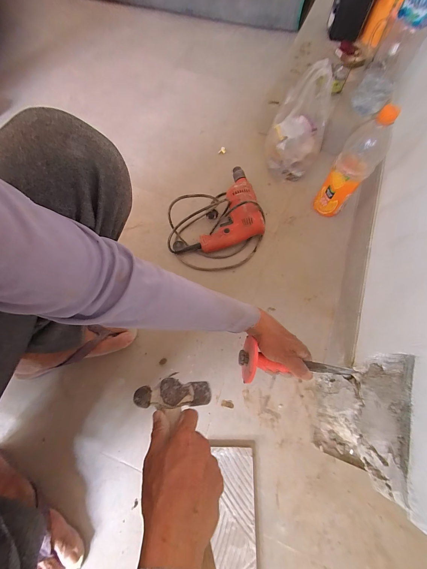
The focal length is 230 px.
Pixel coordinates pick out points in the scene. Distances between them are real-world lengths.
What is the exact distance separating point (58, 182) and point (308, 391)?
0.539m

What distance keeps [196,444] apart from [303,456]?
11.66 inches

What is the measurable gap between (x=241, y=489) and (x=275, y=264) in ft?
1.585

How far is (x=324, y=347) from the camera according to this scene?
52.2 centimetres

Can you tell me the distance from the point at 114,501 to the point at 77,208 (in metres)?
0.501

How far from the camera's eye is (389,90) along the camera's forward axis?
0.671m

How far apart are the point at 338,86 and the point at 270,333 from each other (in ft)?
2.718

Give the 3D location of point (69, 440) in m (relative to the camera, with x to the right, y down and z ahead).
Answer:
(-0.276, 0.299, 0.444)

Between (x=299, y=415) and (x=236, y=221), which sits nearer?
(x=299, y=415)

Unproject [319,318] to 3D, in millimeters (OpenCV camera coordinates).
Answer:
(253, 82, 553)

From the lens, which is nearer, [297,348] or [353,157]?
[297,348]

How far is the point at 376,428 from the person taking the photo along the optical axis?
1.009 ft

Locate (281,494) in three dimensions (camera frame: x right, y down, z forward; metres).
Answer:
(0.123, 0.382, 0.421)

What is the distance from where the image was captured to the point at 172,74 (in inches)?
34.24

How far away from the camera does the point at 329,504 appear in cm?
41.4

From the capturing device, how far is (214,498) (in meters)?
0.241

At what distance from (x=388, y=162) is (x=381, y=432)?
1.954 ft

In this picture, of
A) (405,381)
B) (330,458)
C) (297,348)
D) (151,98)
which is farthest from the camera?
(151,98)

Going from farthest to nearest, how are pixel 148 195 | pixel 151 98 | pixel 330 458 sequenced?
pixel 151 98, pixel 148 195, pixel 330 458

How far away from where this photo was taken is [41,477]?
418 mm

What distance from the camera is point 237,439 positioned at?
0.451m

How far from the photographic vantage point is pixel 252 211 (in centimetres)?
58.0

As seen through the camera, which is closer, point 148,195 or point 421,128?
point 421,128
